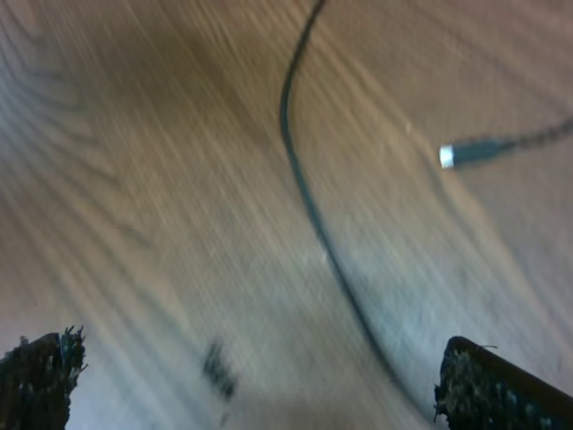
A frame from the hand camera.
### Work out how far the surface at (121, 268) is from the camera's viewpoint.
About 219 millimetres.

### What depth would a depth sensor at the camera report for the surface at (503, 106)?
About 226 millimetres.

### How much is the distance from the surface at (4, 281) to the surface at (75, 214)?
About 58 millimetres.

